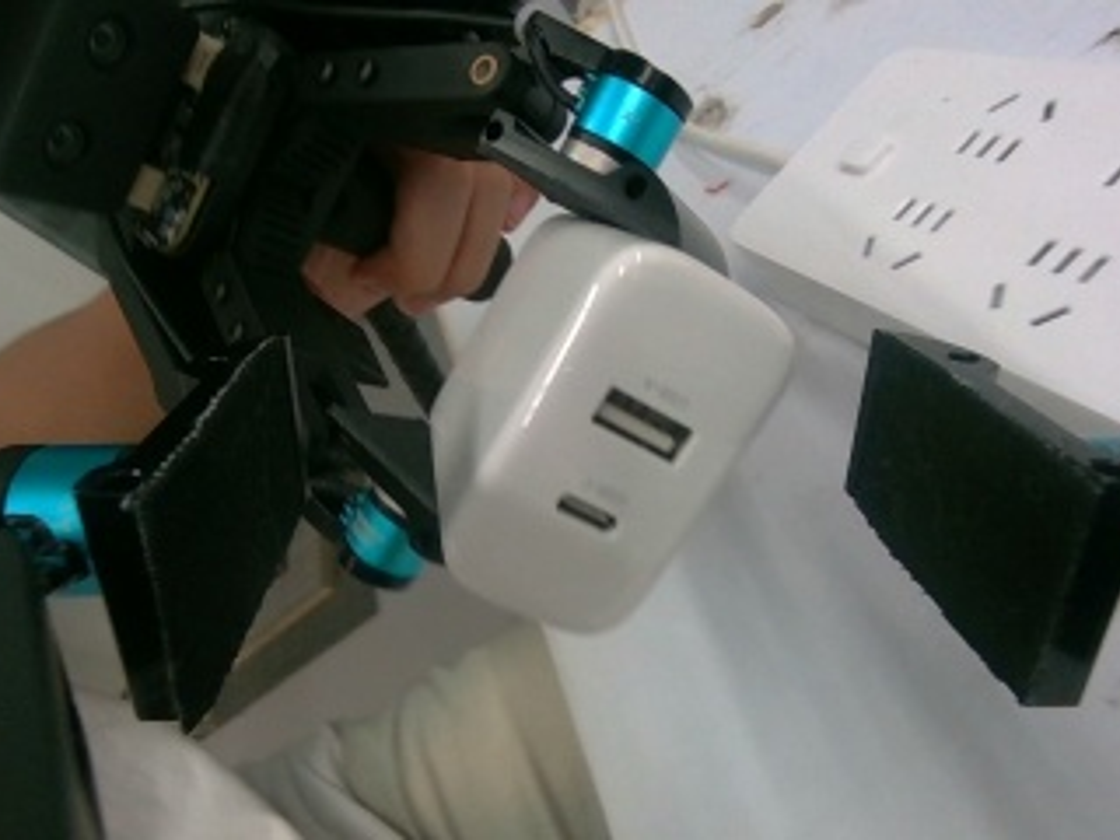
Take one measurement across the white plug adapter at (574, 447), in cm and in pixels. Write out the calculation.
True size ≈ 4.9 cm
Edge pixels: (484, 597), (689, 259)
Apparent size = sqrt((689 - 484)^2 + (597 - 259)^2) = 395 px
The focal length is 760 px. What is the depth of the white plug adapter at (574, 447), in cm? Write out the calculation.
Depth = focal length * true size / apparent size = 760 * 4.9 / 395 = 9.4 cm
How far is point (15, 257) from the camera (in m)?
1.515
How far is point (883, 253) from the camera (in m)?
0.214
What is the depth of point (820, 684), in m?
0.193
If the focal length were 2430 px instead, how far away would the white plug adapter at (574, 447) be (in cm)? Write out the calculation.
Depth = focal length * true size / apparent size = 2430 * 4.9 / 395 = 30.1 cm
